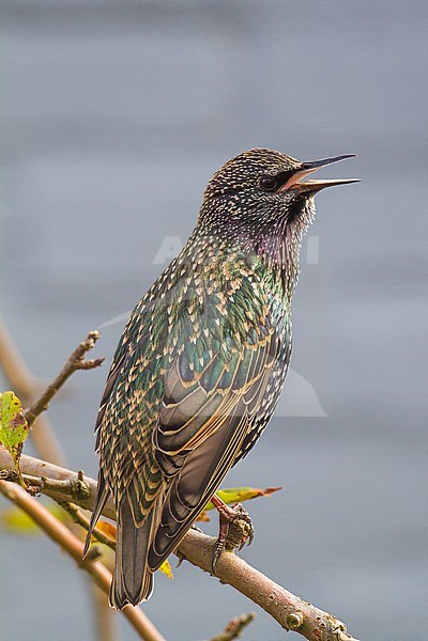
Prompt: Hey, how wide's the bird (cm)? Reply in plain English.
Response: Looks like 6.5 centimetres.

